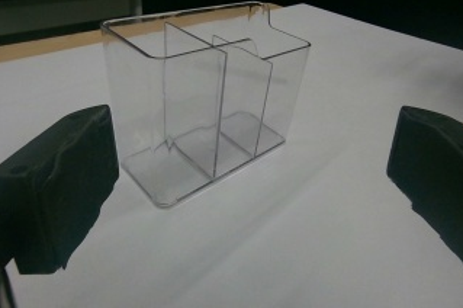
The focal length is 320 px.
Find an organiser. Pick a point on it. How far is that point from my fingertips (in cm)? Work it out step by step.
Where the fingertips would meet: pixel (245, 120), depth ≈ 10.8 cm
Organiser: pixel (205, 73), depth ≈ 16.2 cm
Ahead = object depth − fingertip depth = 16.2 − 10.8 = 5.4 cm
Right of the fingertips ≈ -1.8 cm
Down from the fingertips ≈ -2.6 cm
Total distance = √(ahead² + right² + down²) = √(5.4² + (-1.8)² + (-2.6)²) = 6.3 cm
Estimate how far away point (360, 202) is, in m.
0.222
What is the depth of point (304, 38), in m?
0.499
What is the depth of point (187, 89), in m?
0.160
